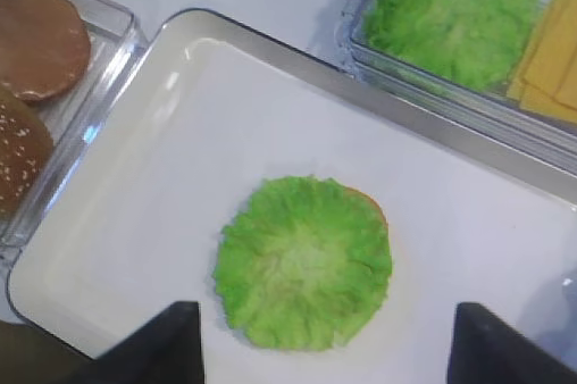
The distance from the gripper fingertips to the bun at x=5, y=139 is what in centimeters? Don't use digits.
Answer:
thirty-five centimetres
